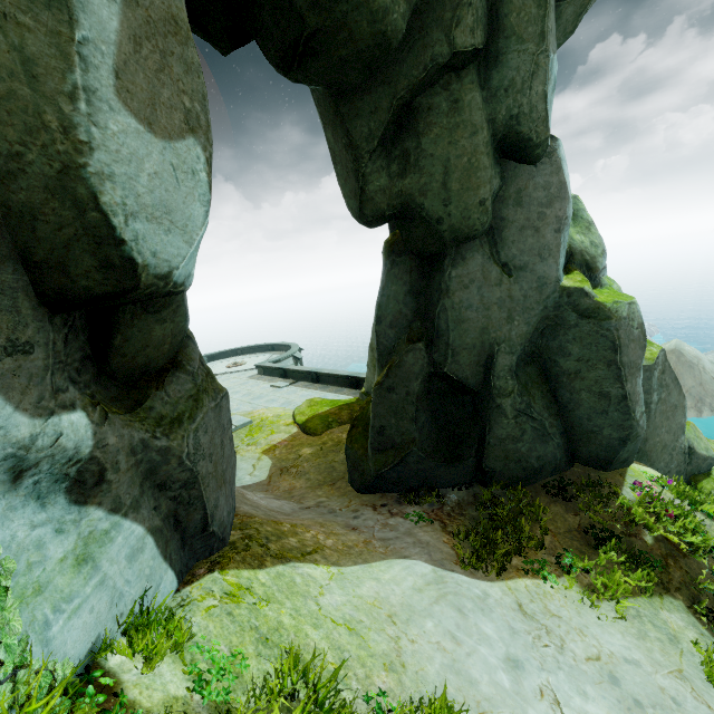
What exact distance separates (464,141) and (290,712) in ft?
28.2

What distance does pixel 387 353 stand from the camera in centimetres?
923

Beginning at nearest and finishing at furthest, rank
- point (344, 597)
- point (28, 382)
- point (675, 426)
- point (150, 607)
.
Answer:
point (28, 382), point (150, 607), point (344, 597), point (675, 426)

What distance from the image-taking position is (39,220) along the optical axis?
7.95ft

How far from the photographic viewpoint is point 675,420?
10469 mm

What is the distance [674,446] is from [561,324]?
6.37 metres

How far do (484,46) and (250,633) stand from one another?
981cm

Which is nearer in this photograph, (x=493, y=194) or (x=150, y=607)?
(x=150, y=607)

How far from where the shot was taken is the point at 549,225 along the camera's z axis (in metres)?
7.86

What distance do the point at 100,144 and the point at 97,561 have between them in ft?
11.0

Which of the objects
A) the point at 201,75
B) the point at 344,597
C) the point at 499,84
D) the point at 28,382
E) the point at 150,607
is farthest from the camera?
the point at 499,84

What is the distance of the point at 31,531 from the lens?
281cm

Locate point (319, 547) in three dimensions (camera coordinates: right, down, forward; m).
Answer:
(-0.64, 3.27, 6.14)

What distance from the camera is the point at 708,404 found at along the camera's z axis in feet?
107

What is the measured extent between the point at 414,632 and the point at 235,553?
2642mm

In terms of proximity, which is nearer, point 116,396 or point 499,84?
point 116,396

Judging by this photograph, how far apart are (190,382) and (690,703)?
8206 mm

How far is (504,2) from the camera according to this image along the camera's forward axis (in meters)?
6.34

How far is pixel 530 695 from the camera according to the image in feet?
14.8

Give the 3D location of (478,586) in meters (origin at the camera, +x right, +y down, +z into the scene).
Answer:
(2.07, 3.92, 6.11)

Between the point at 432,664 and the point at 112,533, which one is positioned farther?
the point at 432,664

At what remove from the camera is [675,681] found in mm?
5242

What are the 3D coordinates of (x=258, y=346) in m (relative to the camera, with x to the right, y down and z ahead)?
(-10.78, -1.16, 38.97)
